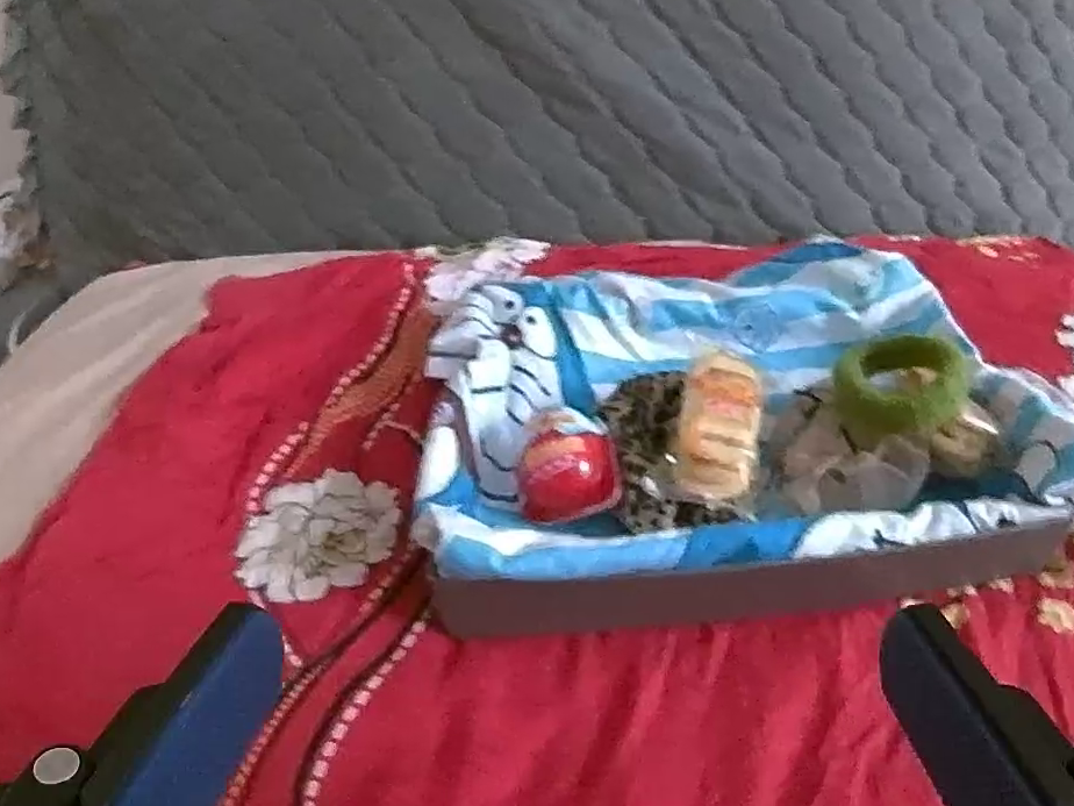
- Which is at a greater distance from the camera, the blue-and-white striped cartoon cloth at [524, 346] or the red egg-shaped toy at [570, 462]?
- The blue-and-white striped cartoon cloth.
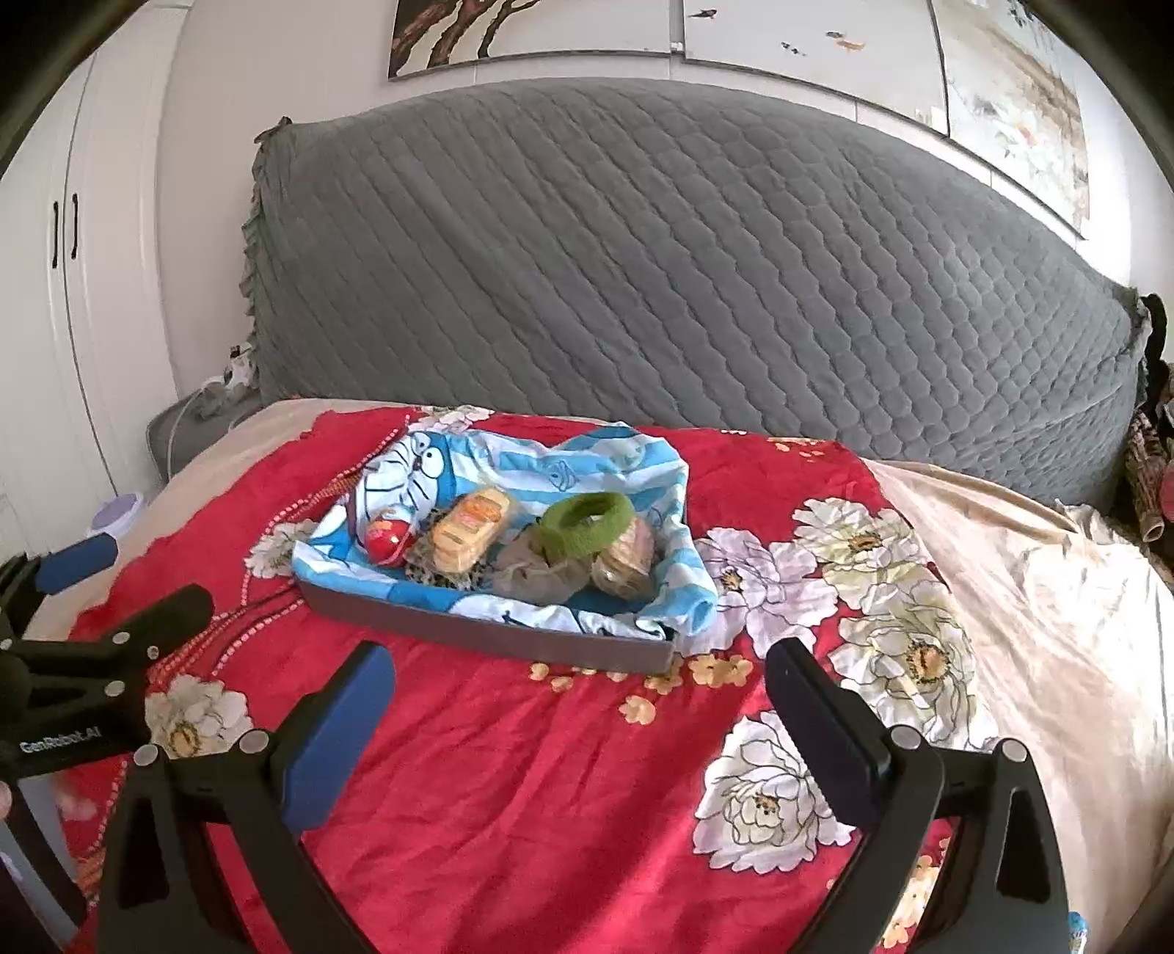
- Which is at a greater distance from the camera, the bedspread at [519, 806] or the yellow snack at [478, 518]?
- The yellow snack.
